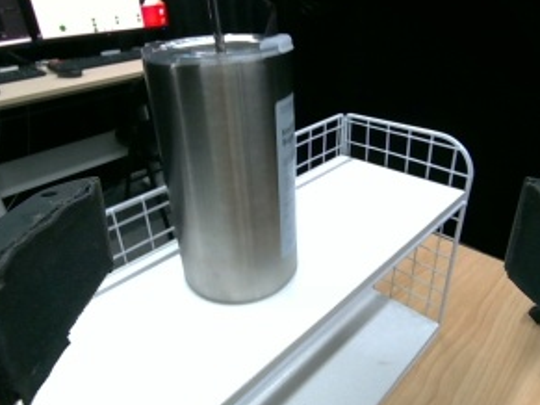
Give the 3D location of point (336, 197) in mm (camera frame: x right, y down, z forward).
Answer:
(66, -5, 393)

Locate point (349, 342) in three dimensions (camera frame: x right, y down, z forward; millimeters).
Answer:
(94, 165, 471)

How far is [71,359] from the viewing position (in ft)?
0.807

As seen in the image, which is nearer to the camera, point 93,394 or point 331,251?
point 93,394

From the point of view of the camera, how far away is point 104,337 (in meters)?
0.259

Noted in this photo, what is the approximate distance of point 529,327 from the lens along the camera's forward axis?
1.619 feet

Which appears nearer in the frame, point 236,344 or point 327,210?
point 236,344

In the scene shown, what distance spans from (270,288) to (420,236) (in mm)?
148

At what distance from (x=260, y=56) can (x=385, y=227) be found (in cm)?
20.0

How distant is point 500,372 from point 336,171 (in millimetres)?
290

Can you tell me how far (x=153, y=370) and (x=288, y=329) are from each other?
0.083 m

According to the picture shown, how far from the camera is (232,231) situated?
24.3cm

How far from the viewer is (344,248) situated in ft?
1.055

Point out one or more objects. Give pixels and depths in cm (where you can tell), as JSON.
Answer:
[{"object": "tumbler", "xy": [225, 164], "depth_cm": 22.0}, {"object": "rack", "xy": [407, 149]}]

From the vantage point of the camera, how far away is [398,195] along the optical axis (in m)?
0.388

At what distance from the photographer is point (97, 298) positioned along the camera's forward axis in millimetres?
291

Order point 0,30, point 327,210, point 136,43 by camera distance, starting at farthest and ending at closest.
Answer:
point 136,43
point 0,30
point 327,210

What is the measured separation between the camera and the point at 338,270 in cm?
30.0
